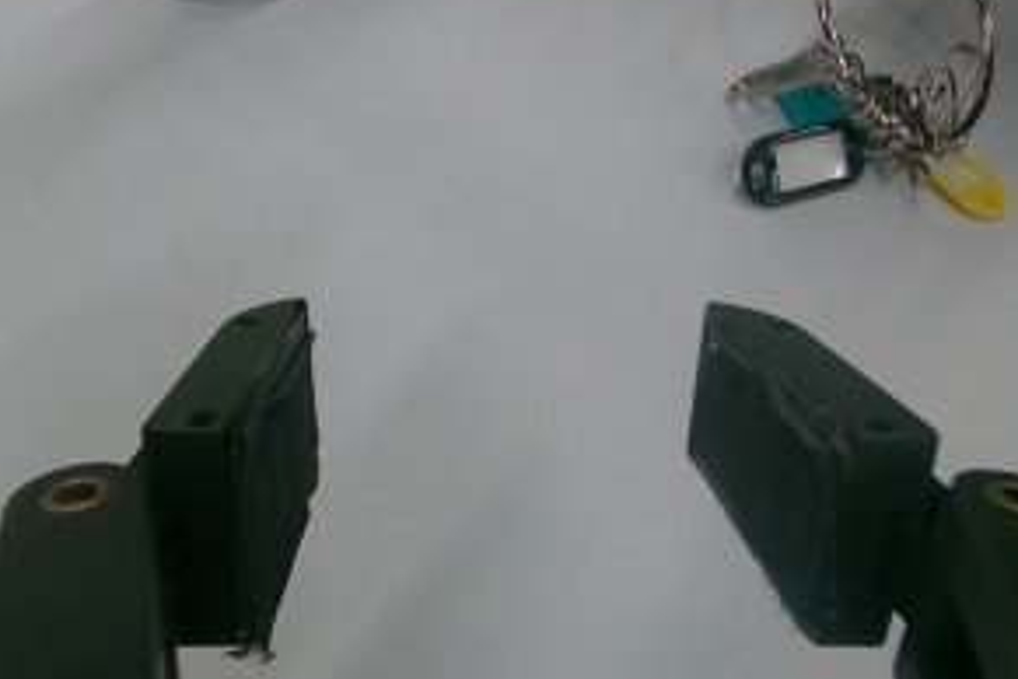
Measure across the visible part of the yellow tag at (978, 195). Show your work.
Physical size ≈ 2.5 cm
Edges: (942, 159), (999, 216)
Size in pixels = sqrt((999 - 942)^2 + (216 - 159)^2) = 81 px
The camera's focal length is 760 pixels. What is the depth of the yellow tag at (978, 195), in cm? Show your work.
Distance from the camera = focal length * physical size / size in pixels = 760 * 2.5 / 81 = 23.5 cm
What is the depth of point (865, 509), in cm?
7.7
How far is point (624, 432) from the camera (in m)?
0.190
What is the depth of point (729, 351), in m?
0.099
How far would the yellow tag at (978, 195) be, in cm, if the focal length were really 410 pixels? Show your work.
Distance from the camera = focal length * physical size / size in pixels = 410 * 2.5 / 81 = 12.7 cm
